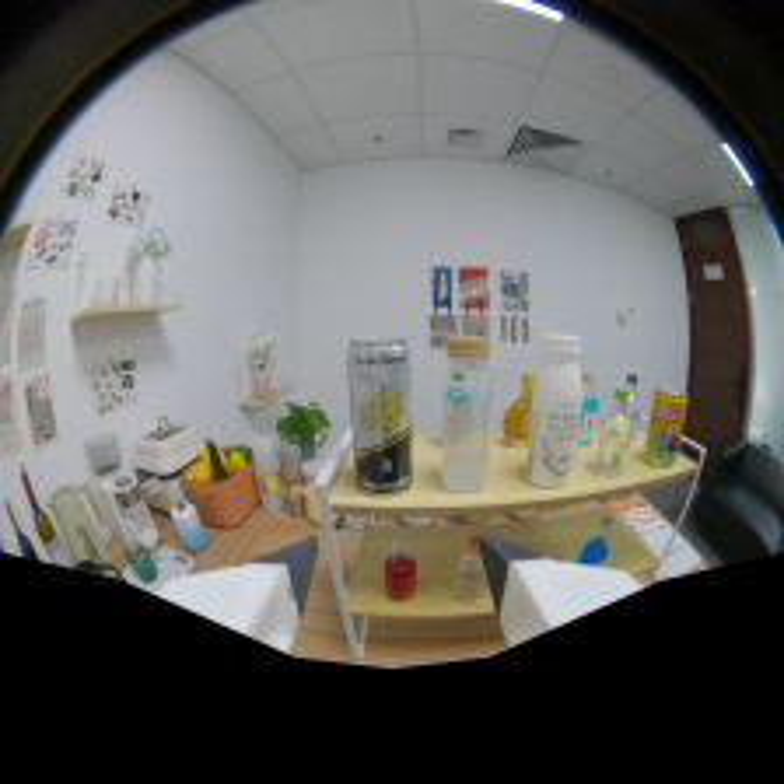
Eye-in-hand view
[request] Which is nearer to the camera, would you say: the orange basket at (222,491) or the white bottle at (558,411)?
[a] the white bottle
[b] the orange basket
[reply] [a] the white bottle
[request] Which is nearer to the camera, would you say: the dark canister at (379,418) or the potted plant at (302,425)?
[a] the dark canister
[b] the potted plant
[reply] [a] the dark canister
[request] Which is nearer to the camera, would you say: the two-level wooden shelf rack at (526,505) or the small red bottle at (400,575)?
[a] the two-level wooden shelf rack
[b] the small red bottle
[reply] [a] the two-level wooden shelf rack
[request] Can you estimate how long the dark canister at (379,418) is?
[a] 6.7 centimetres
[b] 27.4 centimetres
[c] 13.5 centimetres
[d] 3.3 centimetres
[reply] [c] 13.5 centimetres
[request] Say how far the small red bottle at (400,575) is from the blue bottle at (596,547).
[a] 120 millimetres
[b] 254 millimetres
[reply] [b] 254 millimetres
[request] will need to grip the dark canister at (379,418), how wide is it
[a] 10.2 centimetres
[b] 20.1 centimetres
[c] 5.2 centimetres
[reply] [c] 5.2 centimetres
